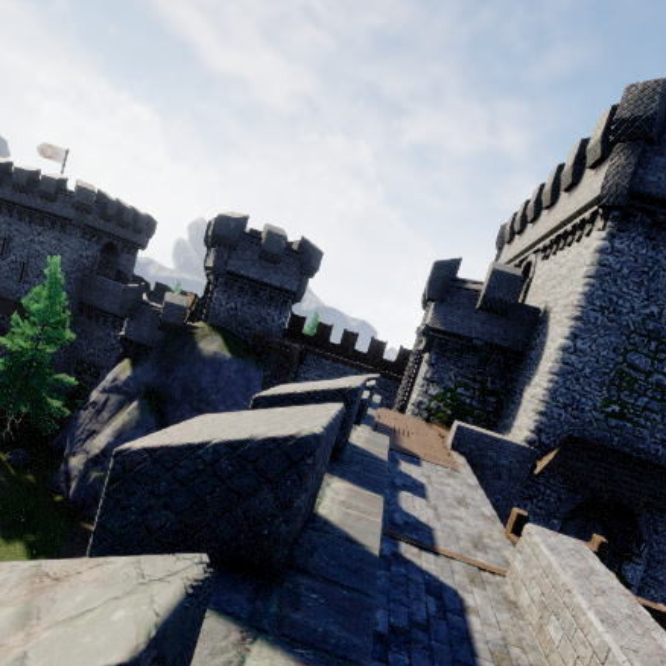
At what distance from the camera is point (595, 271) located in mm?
17674

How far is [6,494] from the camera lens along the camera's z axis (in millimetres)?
22864

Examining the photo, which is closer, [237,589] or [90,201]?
[237,589]

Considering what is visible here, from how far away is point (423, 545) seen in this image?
8233 millimetres

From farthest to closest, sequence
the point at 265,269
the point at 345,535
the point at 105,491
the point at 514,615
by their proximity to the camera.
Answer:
1. the point at 265,269
2. the point at 514,615
3. the point at 345,535
4. the point at 105,491

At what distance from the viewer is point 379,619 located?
223 inches

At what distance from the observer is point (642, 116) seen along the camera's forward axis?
55.2 feet

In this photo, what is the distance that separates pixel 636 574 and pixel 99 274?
4738cm

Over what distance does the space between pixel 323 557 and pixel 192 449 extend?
1.27m

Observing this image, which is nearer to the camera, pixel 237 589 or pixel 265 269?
pixel 237 589

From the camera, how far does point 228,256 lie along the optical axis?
3046cm

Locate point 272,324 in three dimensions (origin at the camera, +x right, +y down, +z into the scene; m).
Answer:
(-4.01, -0.38, 32.54)

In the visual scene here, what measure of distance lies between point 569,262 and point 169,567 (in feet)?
72.0

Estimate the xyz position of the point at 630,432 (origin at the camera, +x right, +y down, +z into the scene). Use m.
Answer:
(10.65, 3.64, 17.24)

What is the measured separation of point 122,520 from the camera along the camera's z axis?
2.95 m

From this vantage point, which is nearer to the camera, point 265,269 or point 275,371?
point 265,269

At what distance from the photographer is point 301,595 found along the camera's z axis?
278cm

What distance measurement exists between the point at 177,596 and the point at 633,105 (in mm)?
20710

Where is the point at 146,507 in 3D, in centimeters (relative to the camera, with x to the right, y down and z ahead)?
(-117, 110, 293)

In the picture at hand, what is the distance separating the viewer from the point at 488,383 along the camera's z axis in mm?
22656

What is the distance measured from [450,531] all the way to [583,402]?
10558 millimetres

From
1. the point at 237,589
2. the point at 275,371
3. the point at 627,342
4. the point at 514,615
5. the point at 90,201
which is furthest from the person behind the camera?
the point at 90,201

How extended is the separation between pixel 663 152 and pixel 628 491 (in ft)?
37.5
